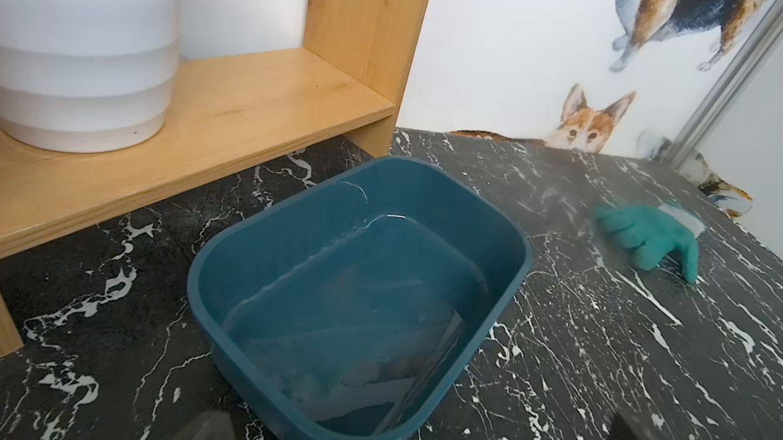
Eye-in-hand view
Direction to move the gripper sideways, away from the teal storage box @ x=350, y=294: right.
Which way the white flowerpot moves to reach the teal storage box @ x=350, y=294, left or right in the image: right.
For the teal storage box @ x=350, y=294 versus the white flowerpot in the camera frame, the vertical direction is down.
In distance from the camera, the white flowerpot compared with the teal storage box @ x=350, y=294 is closer.
